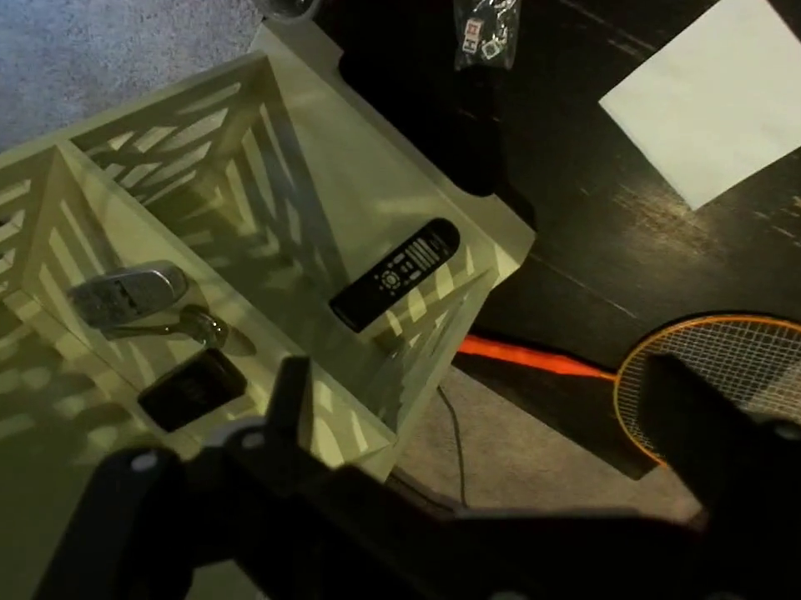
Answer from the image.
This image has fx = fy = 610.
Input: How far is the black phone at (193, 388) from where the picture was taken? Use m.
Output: Roughly 0.574 metres from the viewpoint.
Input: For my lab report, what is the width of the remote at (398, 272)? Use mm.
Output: I'd say 54 millimetres.
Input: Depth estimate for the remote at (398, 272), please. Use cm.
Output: About 78.7 centimetres from the camera.
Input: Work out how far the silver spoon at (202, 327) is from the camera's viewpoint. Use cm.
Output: Maybe 53.0 centimetres.
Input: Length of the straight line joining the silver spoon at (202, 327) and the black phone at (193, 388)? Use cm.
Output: Roughly 7.6 centimetres.
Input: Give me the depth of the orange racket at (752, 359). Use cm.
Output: Close to 78.3 centimetres.
